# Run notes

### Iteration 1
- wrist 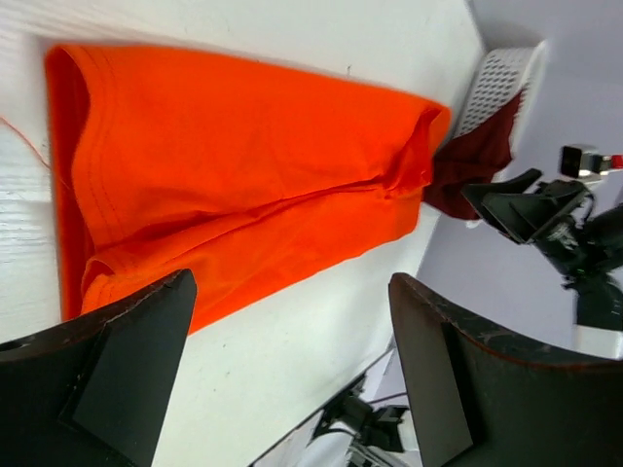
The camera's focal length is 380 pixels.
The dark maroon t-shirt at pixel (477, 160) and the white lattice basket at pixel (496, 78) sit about 15.1 centimeters from each other.
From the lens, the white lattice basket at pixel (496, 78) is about 66.5 centimeters away.
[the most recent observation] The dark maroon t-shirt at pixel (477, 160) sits 66.2 centimeters from the camera.

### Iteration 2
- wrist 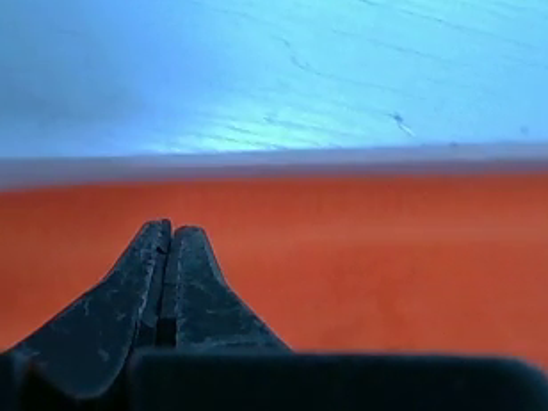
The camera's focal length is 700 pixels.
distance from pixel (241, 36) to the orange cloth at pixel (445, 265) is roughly 9.2 centimeters
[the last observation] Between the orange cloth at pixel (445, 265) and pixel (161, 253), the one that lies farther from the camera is the orange cloth at pixel (445, 265).

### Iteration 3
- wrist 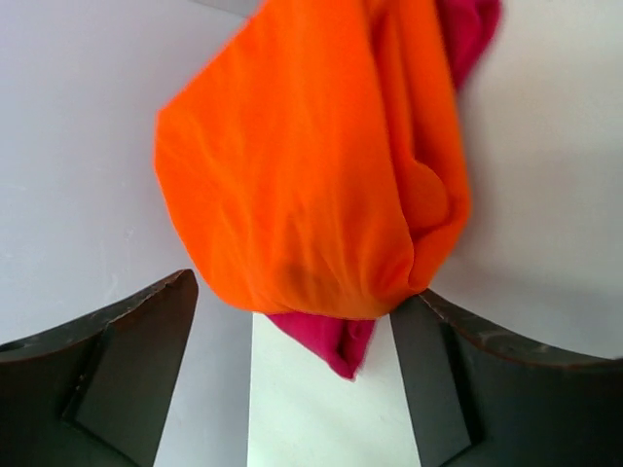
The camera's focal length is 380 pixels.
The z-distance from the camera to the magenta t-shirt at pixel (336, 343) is 21.7 centimeters.
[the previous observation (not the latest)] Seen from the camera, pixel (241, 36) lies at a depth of 17.5 centimeters.

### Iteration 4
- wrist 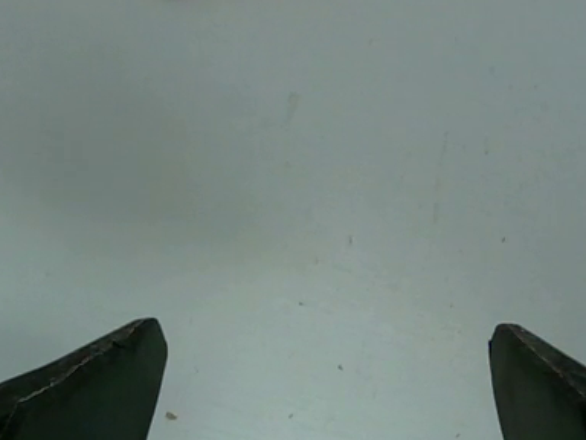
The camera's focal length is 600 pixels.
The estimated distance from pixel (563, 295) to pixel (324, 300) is 17.8 centimeters.
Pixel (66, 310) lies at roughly 34.9 centimeters from the camera.
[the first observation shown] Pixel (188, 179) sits 24.9 centimeters from the camera.
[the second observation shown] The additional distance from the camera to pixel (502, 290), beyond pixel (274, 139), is 3.2 centimeters.
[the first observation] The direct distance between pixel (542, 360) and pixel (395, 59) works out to 43.7 centimeters.
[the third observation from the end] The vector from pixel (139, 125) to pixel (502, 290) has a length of 12.0 centimeters.
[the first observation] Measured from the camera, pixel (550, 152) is 82.1 centimeters away.
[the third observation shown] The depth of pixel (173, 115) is 24.9 centimeters.
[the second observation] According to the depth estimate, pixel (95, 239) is 18.9 centimeters from the camera.
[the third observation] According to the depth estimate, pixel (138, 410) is 10.2 centimeters from the camera.
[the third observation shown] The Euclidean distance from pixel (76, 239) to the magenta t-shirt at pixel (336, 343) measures 25.0 centimeters.
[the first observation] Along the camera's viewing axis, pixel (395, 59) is 43.3 centimeters out.
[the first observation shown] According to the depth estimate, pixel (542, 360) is 6.3 centimeters from the camera.
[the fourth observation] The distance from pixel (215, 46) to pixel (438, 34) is 15.5 centimeters.
